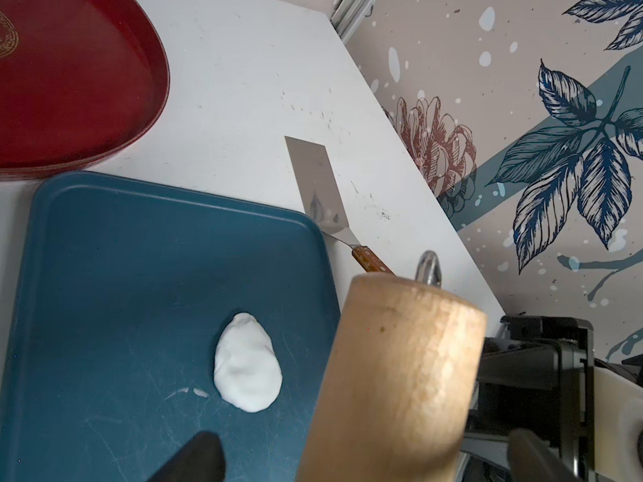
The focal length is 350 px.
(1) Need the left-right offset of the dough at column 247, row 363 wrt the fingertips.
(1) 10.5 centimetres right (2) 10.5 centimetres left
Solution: (2)
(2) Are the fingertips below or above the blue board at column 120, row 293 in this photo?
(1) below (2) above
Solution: (1)
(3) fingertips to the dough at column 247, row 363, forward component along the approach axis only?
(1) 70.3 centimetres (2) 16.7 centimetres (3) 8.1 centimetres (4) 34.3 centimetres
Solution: (2)
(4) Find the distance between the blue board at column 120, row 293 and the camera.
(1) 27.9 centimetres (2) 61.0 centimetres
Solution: (1)
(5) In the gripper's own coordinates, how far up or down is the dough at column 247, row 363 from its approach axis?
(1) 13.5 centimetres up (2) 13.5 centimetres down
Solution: (2)
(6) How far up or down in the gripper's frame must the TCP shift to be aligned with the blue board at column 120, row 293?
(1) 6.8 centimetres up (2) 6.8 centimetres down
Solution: (2)
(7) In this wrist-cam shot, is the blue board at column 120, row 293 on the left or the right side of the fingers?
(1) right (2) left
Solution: (2)
